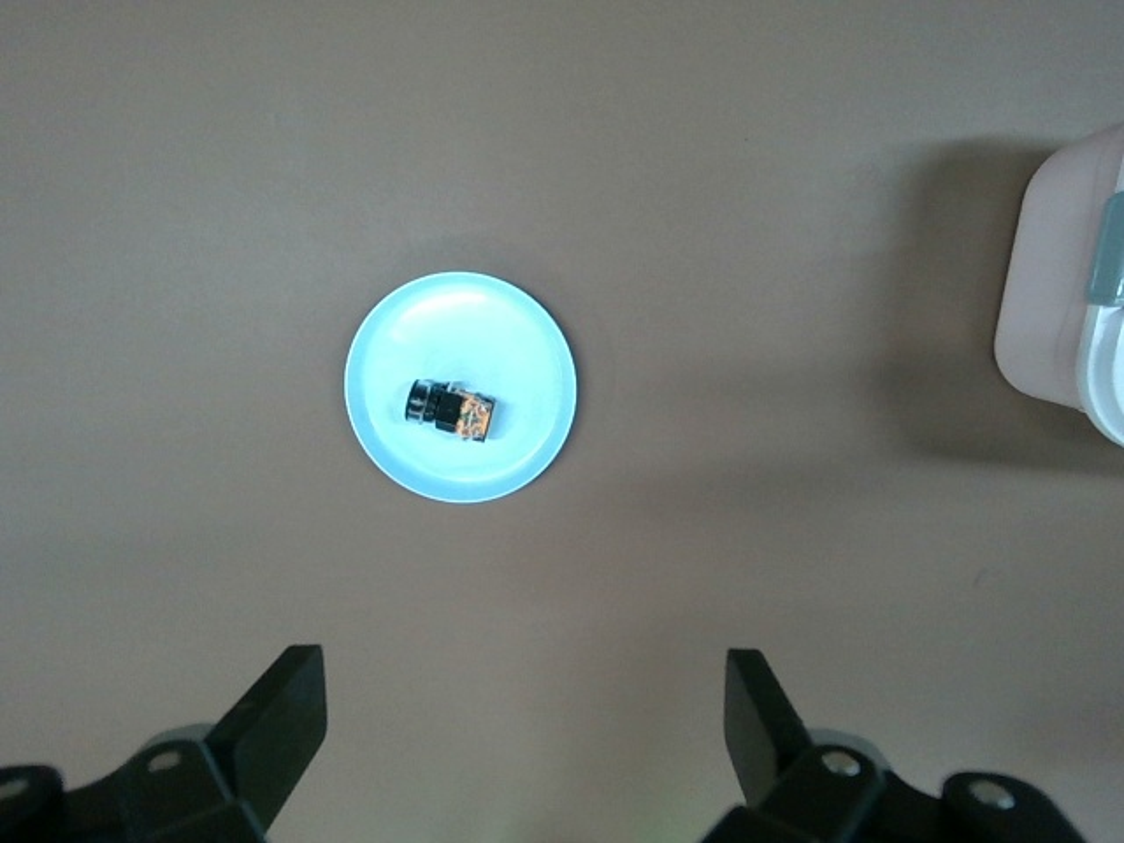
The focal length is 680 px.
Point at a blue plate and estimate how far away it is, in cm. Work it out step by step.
Location: (529, 343)
Endpoints: (343, 388), (576, 388)
Size in pixels = 576 - 343 = 233 px
Actual size ~ 18.7 cm
Distance from the camera = focal length * actual size / size in pixels = 680 * 18.7 / 233 = 54.6 cm
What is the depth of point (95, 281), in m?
0.552
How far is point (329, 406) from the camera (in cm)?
56.9
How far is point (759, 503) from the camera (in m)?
0.579
